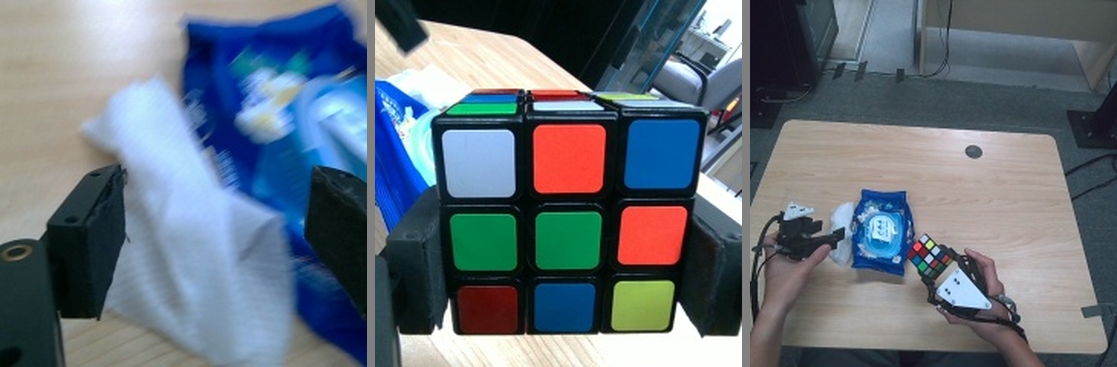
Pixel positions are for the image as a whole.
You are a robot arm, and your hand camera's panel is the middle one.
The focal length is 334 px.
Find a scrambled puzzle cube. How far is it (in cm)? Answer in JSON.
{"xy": [570, 222], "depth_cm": 7.6}
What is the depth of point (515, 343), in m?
0.173
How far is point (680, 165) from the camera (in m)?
0.072
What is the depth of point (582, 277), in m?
0.080
